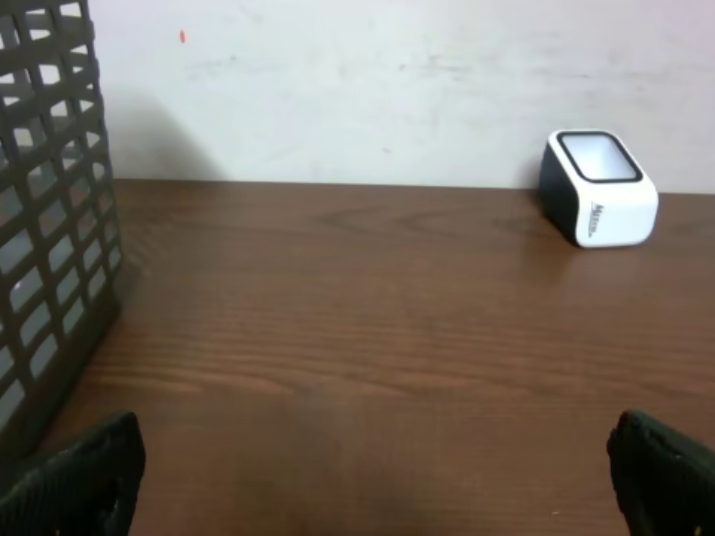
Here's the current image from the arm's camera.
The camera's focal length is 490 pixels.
> Check if the point at (542, 313) is closer to camera than the point at (271, 503). Return JSON.
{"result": false}
> I'd like to know the distance between the point at (405, 75) and the point at (125, 110). In centimeters, please. Return JSON.
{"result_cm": 33.5}
> From the viewpoint of this shot, is the point at (365, 151) under 40 cm away? Return JSON.
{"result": false}
> Could you work out the distance between the point at (212, 329) and the point at (142, 139) (centimeters)? Return JSON.
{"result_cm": 33.9}
> How far does the camera sit from the point at (212, 329) (centimeters)? Return JSON.
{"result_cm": 37.8}
> Tell me how far into the scene the point at (142, 139) sits, measured from the camera. In centimeters, please. Return JSON.
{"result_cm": 60.0}
> does the point at (125, 110) sit further than 76 cm away from the lens
Return JSON.
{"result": false}
> camera to the point at (405, 75) distance pls
In centimeters, please. Return JSON.
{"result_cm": 54.8}
